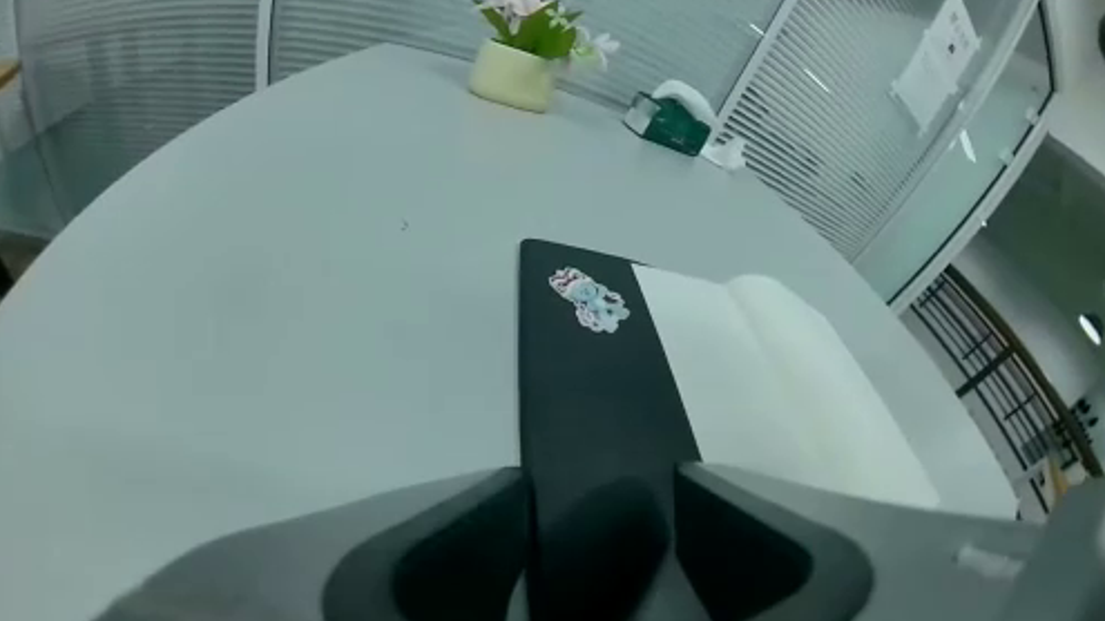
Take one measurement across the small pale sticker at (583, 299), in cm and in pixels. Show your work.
Actual size ≈ 4.4 cm
Edge pixels: (549, 279), (620, 321)
Size in the image = sqrt((620 - 549)^2 + (321 - 279)^2) = 82 px
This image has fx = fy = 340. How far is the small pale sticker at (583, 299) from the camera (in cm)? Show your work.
Depth = focal length * actual size / size in the image = 340 * 4.4 / 82 = 18.2 cm
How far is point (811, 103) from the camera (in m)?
0.77
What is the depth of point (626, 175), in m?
0.38
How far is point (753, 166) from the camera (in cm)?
89.1
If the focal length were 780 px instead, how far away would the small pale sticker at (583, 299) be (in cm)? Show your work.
Depth = focal length * actual size / size in the image = 780 * 4.4 / 82 = 41.9 cm
